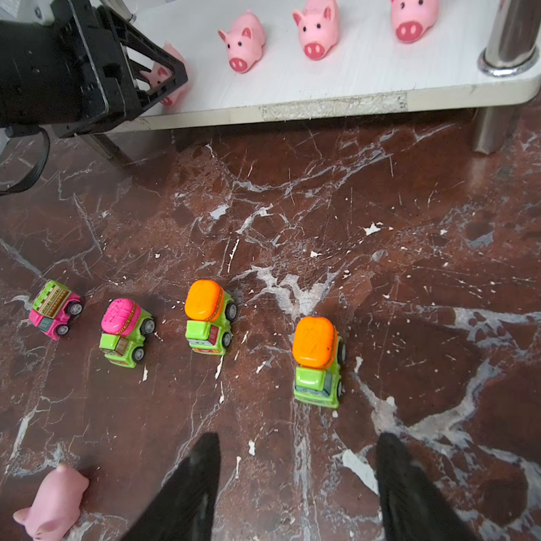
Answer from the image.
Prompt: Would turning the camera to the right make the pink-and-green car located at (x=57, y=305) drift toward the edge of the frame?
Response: Yes.

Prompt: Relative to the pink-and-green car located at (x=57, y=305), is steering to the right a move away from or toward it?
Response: Away from.

